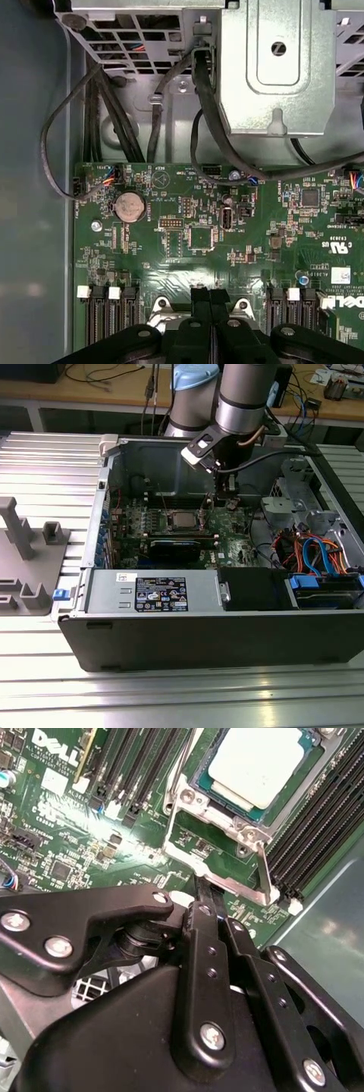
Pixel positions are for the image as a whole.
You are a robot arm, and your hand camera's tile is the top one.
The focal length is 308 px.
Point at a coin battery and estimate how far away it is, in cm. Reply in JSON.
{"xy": [129, 206], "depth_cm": 20.6}
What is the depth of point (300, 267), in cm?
21.0
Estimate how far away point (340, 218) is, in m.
0.21
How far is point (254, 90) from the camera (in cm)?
12.8
